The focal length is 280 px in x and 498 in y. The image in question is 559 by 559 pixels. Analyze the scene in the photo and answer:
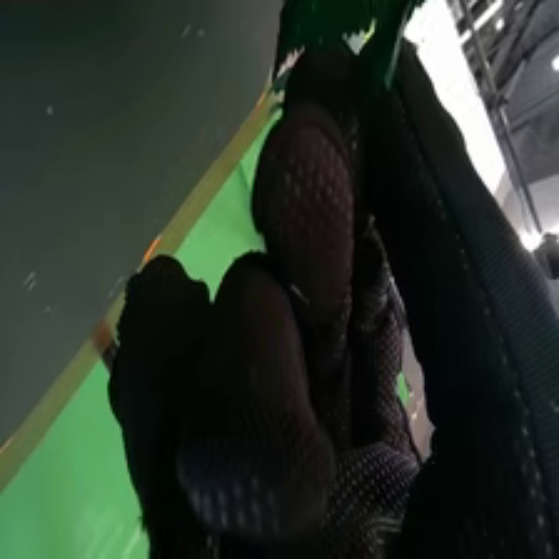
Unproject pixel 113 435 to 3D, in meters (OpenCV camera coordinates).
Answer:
(-0.645, 0.340, 1.069)

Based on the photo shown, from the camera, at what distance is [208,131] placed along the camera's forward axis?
23.2 cm

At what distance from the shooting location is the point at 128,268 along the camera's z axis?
9.98 inches

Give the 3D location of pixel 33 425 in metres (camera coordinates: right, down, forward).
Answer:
(-0.251, 0.084, 0.283)

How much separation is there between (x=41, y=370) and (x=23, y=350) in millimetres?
54

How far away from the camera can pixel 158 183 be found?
0.668 feet

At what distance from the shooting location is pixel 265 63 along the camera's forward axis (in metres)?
0.27

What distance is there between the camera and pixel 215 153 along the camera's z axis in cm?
29.0

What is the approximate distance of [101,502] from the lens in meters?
1.05

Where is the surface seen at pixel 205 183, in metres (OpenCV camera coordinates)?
(-0.089, -0.062, 0.329)

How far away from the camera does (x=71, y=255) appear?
0.502 ft

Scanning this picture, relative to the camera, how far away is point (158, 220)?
25.2 cm

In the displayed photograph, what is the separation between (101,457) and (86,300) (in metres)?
1.07

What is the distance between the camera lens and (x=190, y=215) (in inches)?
14.05
